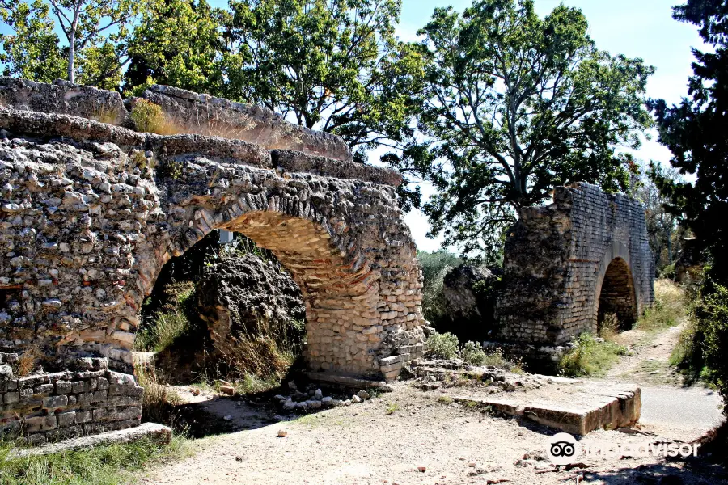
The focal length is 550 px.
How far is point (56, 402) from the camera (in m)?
4.160
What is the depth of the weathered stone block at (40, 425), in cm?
407.4
